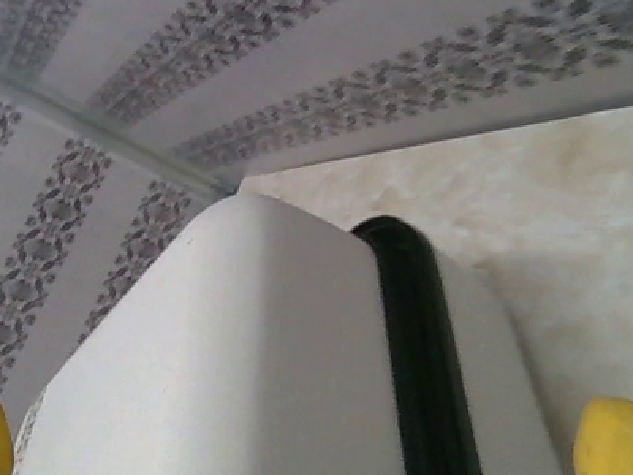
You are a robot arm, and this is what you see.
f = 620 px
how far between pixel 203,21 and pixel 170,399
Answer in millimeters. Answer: 359 mm
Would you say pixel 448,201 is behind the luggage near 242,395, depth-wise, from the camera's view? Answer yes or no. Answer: Yes
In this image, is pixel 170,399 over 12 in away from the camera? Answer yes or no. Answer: No
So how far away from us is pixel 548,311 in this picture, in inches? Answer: 15 in
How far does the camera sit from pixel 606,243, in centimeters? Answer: 37 cm
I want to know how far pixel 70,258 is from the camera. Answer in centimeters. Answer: 85 cm
